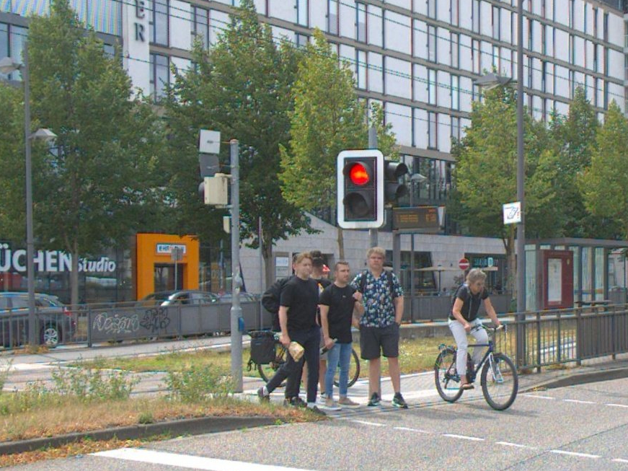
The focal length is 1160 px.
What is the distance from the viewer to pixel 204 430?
1154cm

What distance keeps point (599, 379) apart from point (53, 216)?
2542 centimetres

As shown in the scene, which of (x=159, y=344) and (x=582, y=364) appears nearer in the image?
(x=582, y=364)

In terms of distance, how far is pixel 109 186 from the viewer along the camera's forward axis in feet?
131

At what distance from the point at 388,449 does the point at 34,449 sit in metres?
3.05

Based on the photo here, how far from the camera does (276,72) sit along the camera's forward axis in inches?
1851

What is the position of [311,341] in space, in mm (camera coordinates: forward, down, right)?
(13475, 1166, -24)

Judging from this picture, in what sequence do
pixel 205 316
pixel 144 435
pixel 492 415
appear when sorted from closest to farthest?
pixel 144 435 < pixel 492 415 < pixel 205 316

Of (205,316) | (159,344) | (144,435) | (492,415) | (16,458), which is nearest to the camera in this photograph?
(16,458)

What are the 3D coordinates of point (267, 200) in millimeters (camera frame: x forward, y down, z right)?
(48147, -1363, -1867)

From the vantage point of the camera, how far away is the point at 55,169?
4160cm

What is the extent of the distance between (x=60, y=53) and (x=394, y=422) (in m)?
30.8

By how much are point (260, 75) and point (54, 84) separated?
9565 mm

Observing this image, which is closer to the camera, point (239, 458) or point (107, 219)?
point (239, 458)

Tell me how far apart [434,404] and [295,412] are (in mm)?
2478

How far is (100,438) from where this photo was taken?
1041 cm

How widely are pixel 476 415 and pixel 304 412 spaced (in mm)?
2093

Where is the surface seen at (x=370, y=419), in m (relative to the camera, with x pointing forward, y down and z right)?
(12.86, 1.94, 0.62)

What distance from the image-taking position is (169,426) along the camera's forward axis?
36.9 ft

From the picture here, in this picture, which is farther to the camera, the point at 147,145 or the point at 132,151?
the point at 147,145

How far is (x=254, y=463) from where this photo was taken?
9547 millimetres

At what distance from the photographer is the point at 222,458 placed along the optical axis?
32.2 ft

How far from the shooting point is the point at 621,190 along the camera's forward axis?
1921 inches
